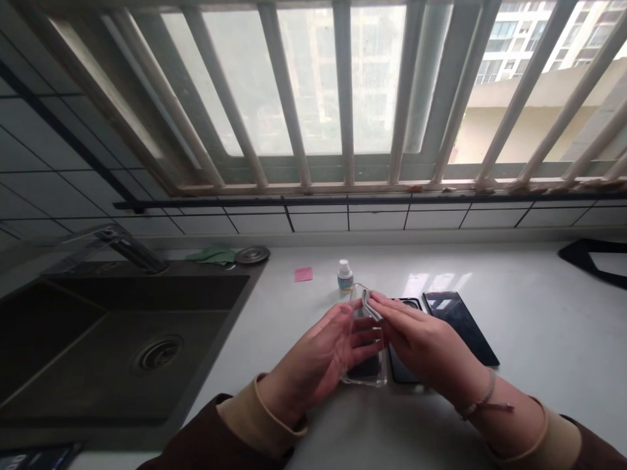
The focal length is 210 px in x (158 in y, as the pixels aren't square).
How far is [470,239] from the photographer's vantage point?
0.50 m

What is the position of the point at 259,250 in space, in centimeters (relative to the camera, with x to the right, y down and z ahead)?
(-13.6, 5.5, 58.5)

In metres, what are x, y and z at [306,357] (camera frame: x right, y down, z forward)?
(-0.006, 0.181, 0.235)

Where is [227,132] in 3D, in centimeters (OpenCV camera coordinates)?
(-184.9, -302.0, 509.5)

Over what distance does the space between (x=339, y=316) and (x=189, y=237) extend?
0.56 metres

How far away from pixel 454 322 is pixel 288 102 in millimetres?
592

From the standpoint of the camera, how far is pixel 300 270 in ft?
1.70

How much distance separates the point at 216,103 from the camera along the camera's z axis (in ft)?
13.25

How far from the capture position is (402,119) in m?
0.36

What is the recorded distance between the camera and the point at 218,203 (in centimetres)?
54.6

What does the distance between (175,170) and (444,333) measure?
66.1cm

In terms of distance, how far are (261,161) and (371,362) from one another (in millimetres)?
518

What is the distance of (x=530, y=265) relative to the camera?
0.42 metres

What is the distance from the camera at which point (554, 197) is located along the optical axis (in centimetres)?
39.5

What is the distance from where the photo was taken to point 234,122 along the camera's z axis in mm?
418

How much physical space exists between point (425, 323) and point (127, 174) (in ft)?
2.17

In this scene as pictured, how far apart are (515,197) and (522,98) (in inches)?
10.01

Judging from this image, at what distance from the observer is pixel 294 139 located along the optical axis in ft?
1.38
